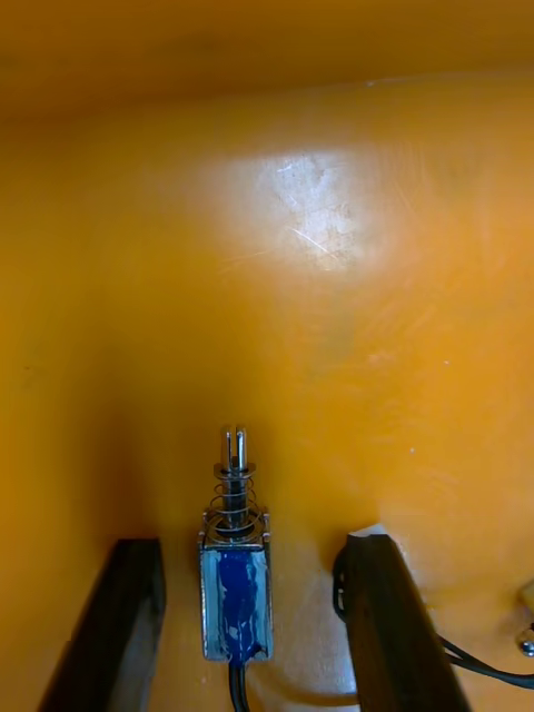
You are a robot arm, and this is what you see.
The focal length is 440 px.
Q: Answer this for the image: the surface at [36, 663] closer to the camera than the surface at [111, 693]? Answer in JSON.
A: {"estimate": false}
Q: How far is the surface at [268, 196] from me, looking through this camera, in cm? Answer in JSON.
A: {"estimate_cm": 9.2}
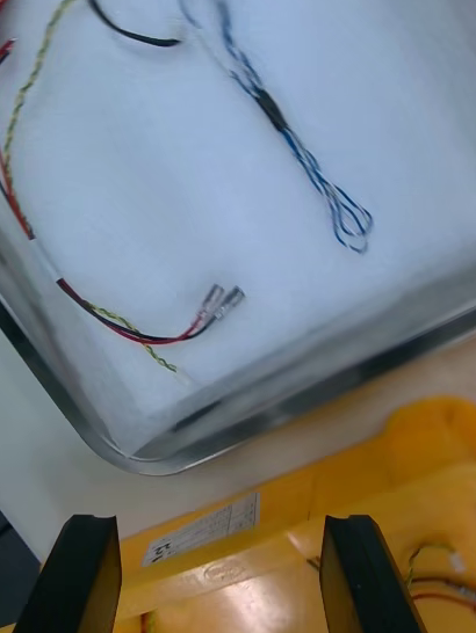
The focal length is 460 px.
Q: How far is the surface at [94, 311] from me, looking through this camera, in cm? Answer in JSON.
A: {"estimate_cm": 23.0}
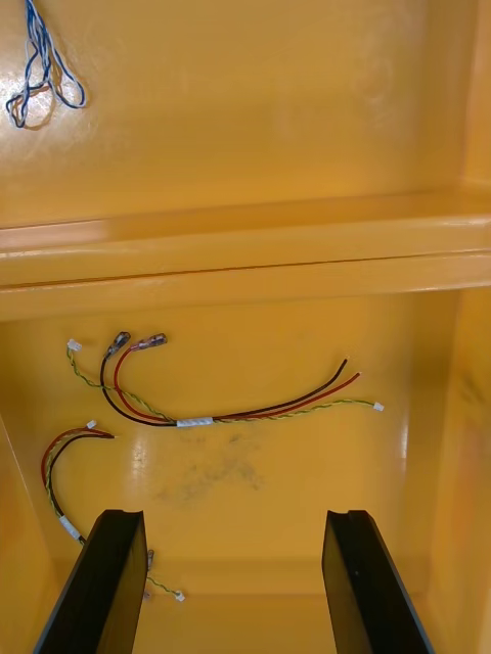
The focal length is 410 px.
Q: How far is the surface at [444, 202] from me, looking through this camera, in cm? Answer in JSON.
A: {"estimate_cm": 18.9}
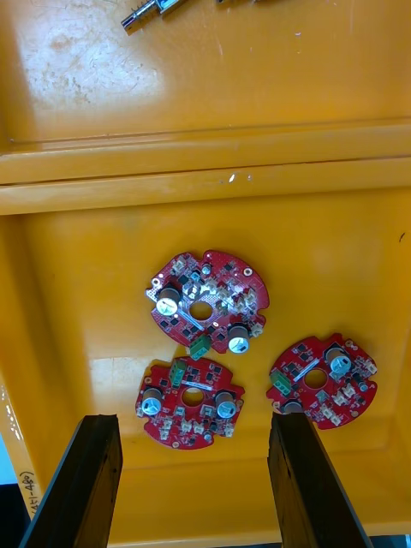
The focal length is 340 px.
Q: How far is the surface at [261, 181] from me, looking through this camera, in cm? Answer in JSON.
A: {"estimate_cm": 17.5}
